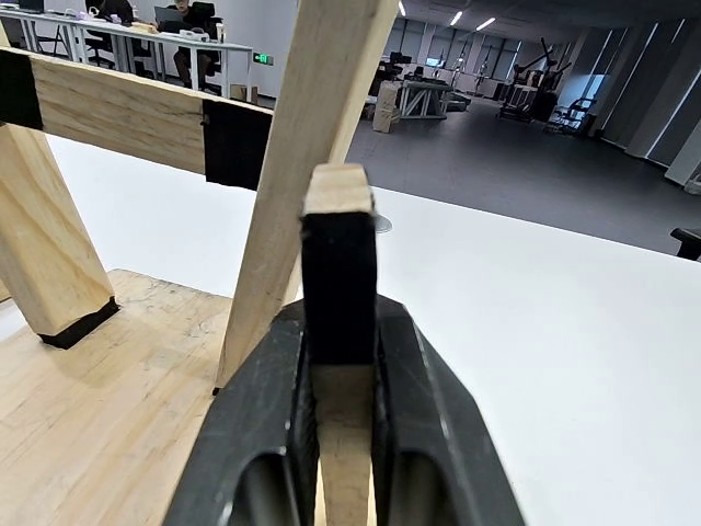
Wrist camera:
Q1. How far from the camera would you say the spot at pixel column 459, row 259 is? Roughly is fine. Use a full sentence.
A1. The distance between the lens and the spot at pixel column 459, row 259 is 0.37 metres.

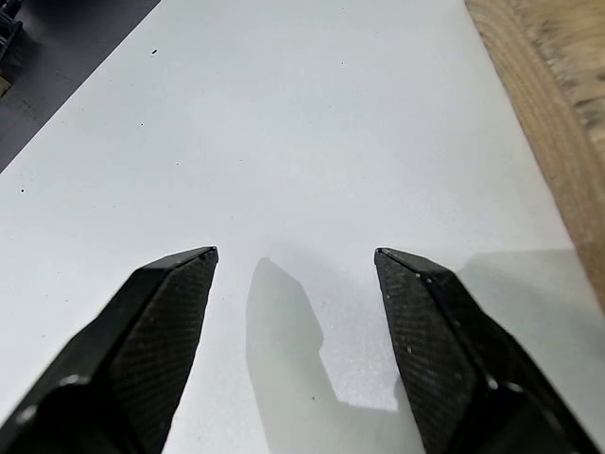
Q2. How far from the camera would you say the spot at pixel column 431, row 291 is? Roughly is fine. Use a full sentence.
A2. The distance between the lens and the spot at pixel column 431, row 291 is 0.07 metres.

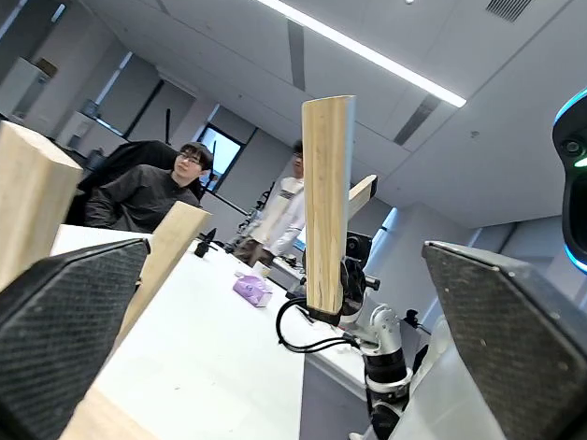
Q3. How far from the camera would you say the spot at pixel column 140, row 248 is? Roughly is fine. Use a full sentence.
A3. The distance between the lens and the spot at pixel column 140, row 248 is 0.10 metres.

